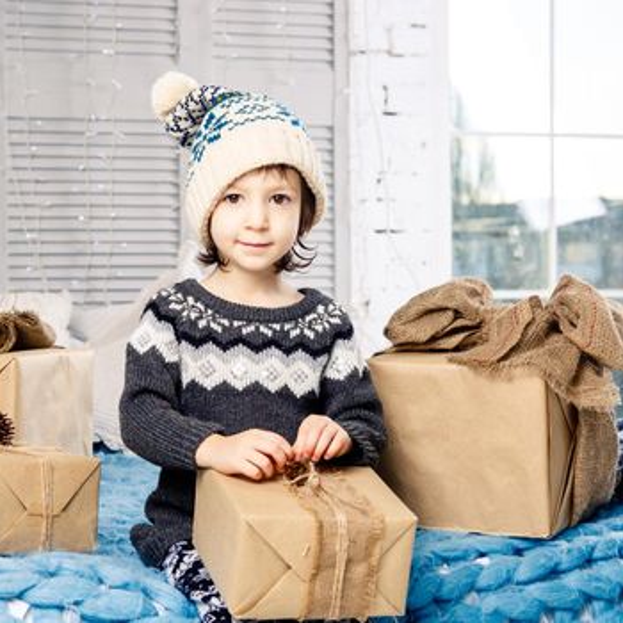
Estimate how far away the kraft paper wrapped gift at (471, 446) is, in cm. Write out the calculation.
Endpoints: (386, 446), (573, 445)
Actual span ≈ 23.3 cm
Span in pixels = sqrt((573 - 386)^2 + (446 - 445)^2) = 187 px
Focal length ≈ 1220 px
Depth = focal length * actual span / span in pixels = 1220 * 23.3 / 187 = 152.0 cm
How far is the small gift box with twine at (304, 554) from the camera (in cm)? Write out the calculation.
Endpoints: (193, 542), (414, 542)
Actual span ≈ 21.4 cm
Span in pixels = 414 - 193 = 221 px
Depth = focal length * actual span / span in pixels = 1220 * 21.4 / 221 = 118.1 cm
